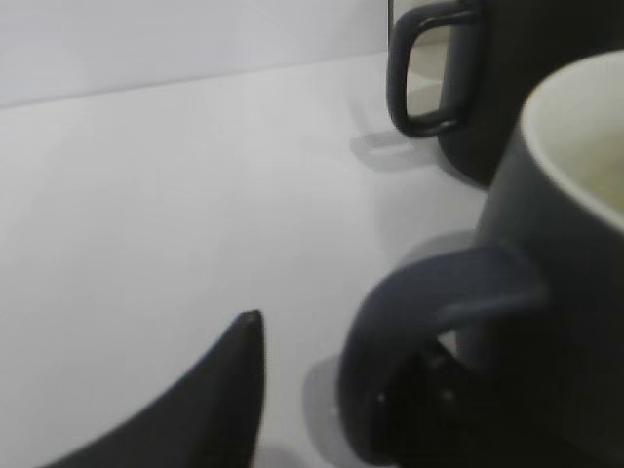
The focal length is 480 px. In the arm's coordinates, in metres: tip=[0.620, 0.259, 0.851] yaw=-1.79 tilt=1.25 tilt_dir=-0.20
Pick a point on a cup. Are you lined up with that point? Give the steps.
Cup: at (555, 244)
Spot straight below the gripper: (328, 416)
Offset right in the image ~ 0.043 m
Offset up in the image ~ -0.007 m, after correcting for the viewing angle (in raw pixels, the point is above the landing spot)
Image right, in the arm's axes = (cos(yaw), sin(yaw)) = (cos(-1.79), sin(-1.79)) = (-0.217, -0.976)
Image up, in the arm's axes = (-sin(yaw), cos(yaw)) = (0.976, -0.217)
Move = offset right * image right + offset up * image up = 0.043 * (-0.217, -0.976) + (-0.007) * (0.976, -0.217) = (-0.016, -0.040) m
New position = tip + move = (0.620, 0.259) + (-0.016, -0.040) = (0.604, 0.219) m
Distance to move = sqrt((-0.016)**2 + (-0.040)**2) = 0.043 m
Lined up (within 0.02 m)? 0.043 >= 0.02, so no
